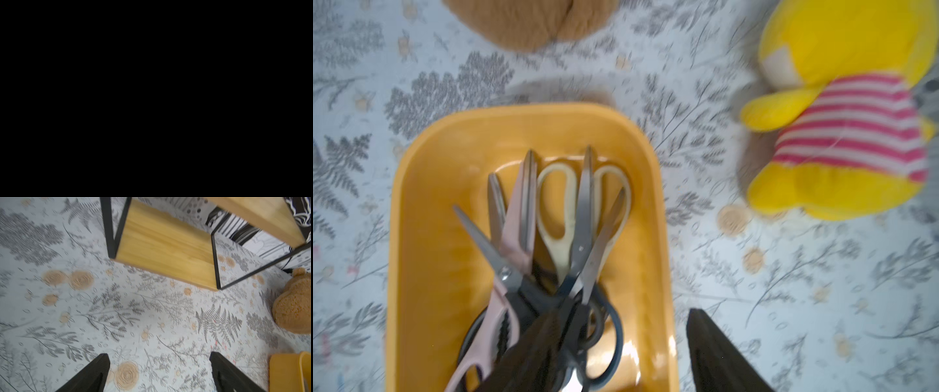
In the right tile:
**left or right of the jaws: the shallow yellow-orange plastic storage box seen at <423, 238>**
For the shallow yellow-orange plastic storage box seen at <423, 238>, it's left.

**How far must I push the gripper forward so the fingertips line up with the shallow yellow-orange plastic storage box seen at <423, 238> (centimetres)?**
Looks like 5.3 cm.

